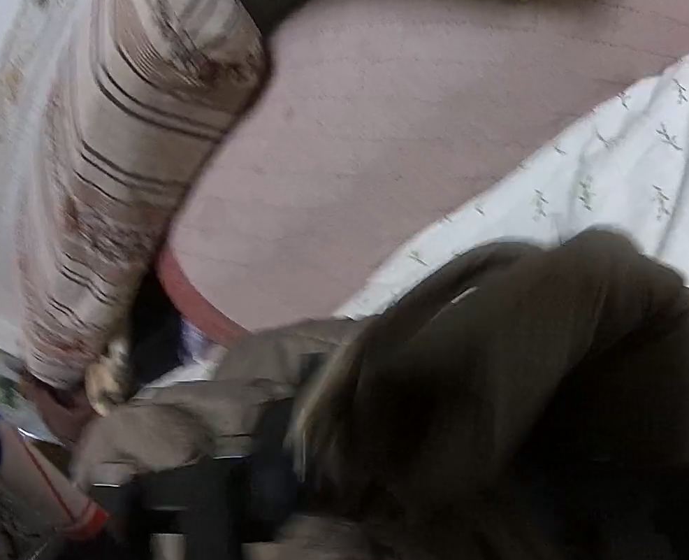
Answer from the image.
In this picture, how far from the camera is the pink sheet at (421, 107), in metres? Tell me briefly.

Looking through the camera, the pink sheet at (421, 107) is about 0.320 m away.

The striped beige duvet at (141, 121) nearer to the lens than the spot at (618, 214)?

No.

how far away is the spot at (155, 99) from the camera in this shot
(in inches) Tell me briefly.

The camera sees the spot at (155, 99) at a depth of 13.3 in.

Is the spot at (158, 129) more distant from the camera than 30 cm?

Yes.

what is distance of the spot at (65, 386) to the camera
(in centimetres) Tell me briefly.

The spot at (65, 386) lies at roughly 70.0 cm from the camera.

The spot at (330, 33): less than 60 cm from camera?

Yes.

